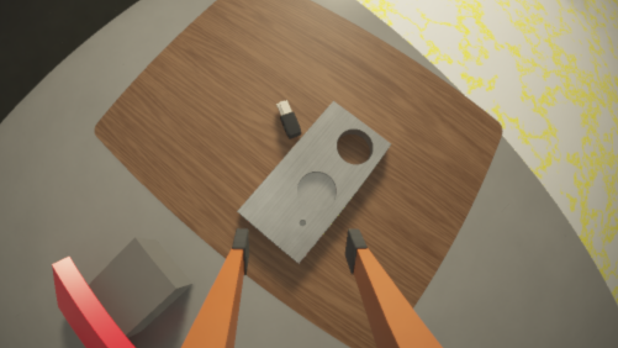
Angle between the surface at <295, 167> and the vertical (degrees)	90°
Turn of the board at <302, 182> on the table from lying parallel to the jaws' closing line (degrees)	50°
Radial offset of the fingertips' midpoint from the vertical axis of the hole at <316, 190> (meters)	0.056 m
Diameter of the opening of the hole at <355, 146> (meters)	0.038 m
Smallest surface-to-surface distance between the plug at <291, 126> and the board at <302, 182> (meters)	0.005 m
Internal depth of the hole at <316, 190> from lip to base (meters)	0.005 m
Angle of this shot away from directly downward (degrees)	14°
